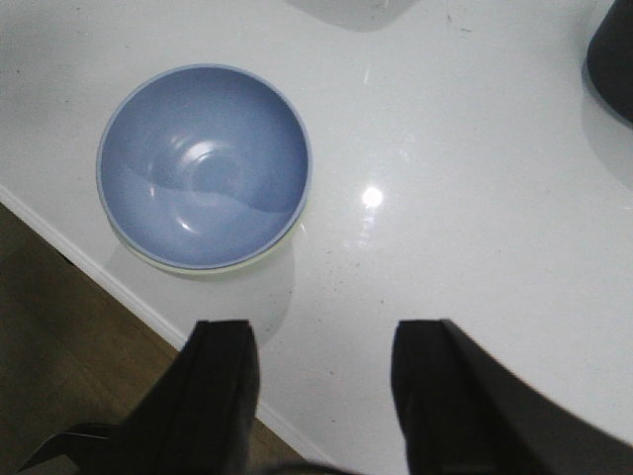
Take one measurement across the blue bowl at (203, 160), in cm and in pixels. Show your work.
Actual size ≈ 13.4 cm
Opposite edges: (97, 168), (310, 168)
Size in pixels = 310 - 97 = 213 px
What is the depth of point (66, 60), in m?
0.449
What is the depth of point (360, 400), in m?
0.318
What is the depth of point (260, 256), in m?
0.301
